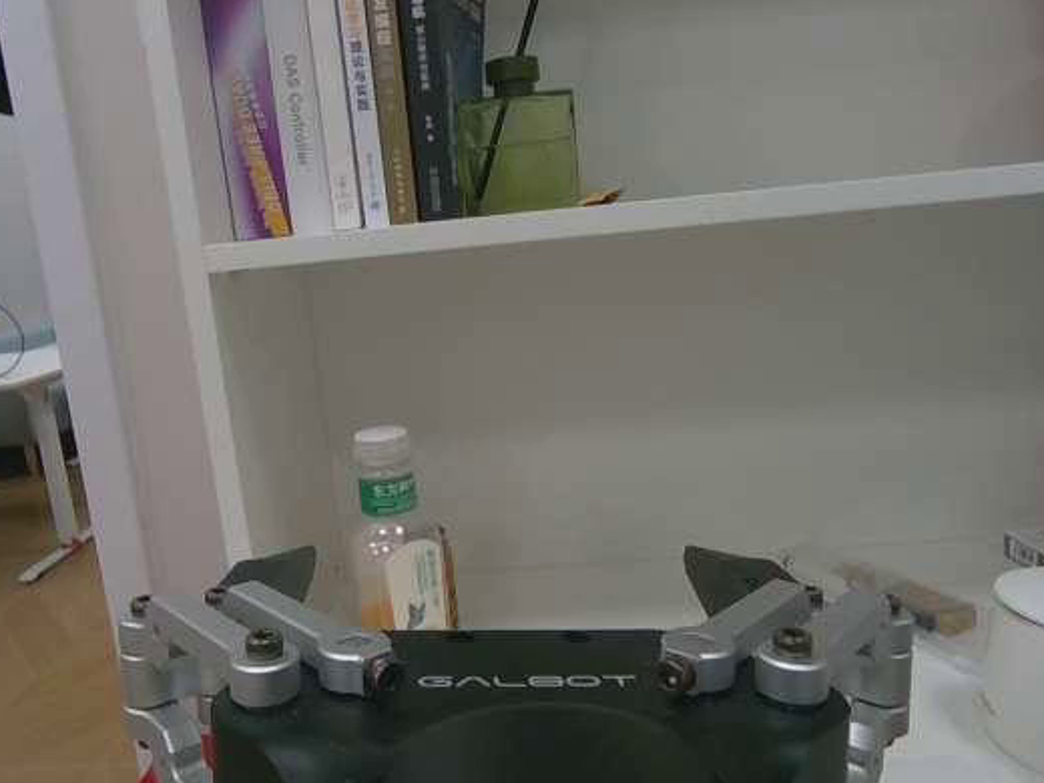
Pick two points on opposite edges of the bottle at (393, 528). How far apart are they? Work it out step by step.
Physical size ≈ 6.1 cm
Edge pixels: (352, 532), (436, 525)
Apparent size = √((436 − 352)² + (532 − 525)²) = 84 px
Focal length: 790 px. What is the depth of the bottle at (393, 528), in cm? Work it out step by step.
Depth = focal length × physical size / apparent size = 790 × 6.1 / 84 = 57.4 cm
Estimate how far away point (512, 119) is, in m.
0.596
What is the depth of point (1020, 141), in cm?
68.8
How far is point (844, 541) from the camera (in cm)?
77.0
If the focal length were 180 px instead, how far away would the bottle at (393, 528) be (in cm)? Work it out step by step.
Depth = focal length × physical size / apparent size = 180 × 6.1 / 84 = 13.1 cm
